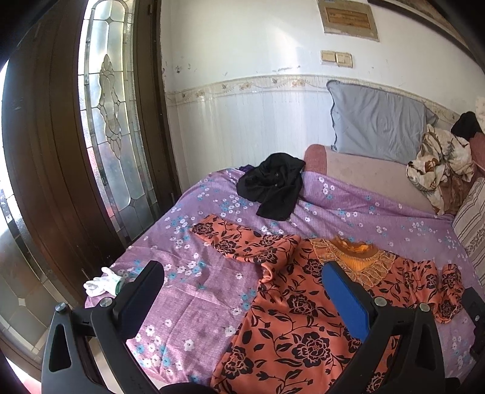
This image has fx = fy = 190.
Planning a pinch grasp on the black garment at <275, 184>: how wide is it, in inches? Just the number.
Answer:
9
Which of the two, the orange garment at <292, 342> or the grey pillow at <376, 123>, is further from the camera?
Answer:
grey pillow
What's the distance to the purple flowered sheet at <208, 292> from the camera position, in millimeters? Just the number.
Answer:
382
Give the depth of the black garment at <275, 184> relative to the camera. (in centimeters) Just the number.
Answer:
71
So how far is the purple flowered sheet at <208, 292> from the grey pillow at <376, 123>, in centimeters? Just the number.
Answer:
97
